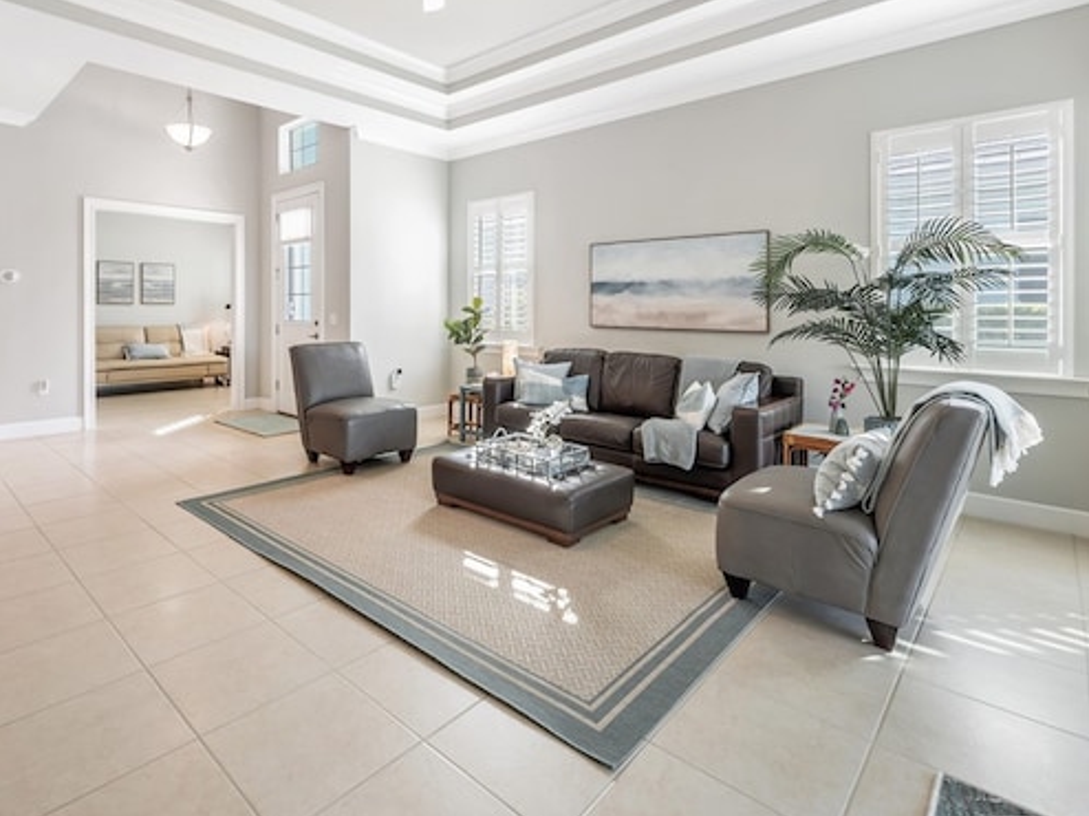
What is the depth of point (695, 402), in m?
4.406
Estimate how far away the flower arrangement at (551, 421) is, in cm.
377.7
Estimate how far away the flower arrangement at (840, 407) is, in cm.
412.1
